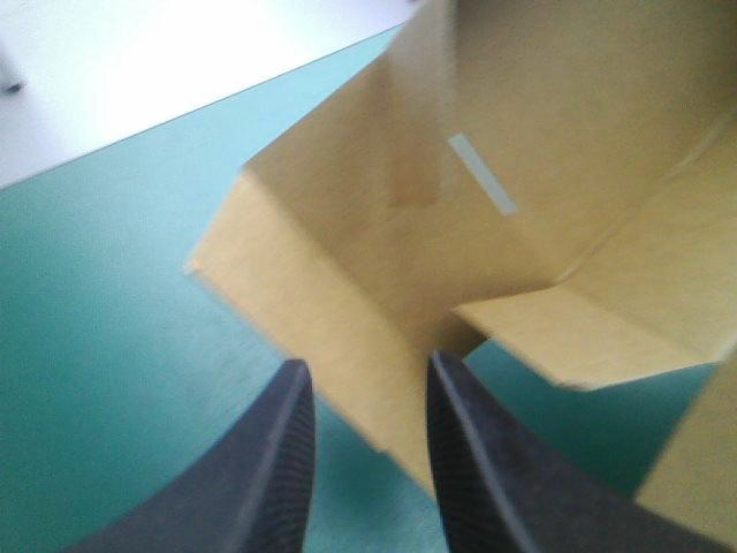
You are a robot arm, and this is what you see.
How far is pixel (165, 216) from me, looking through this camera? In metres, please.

0.561 m.

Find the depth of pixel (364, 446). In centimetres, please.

44.7 cm.

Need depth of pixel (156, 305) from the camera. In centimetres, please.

50.7 cm.

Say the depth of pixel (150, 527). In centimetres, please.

6.4 cm.

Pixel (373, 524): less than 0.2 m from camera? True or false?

False.

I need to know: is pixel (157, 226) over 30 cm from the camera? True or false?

True.

